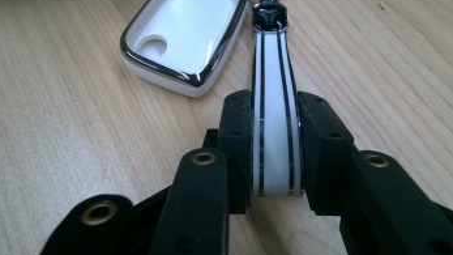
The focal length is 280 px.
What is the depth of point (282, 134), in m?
0.09
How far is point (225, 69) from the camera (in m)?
0.12
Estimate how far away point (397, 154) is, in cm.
11.3
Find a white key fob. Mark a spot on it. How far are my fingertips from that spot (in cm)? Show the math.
Where the fingertips would meet: at (272, 122), depth ≈ 11.2 cm
White key fob: at (187, 28), depth ≈ 11.9 cm
Forward = object depth - fingertip depth = 11.9 - 11.2 = 0.7 cm
Right of the fingertips ≈ -3.5 cm
Down from the fingertips ≈ -3.9 cm
Straight-line distance = sqrt(forward^2 + right^2 + down^2) = sqrt(0.7^2 + (-3.5)^2 + (-3.9)^2) = 5.3 cm
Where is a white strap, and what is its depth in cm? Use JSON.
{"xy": [274, 80], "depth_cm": 9.5}
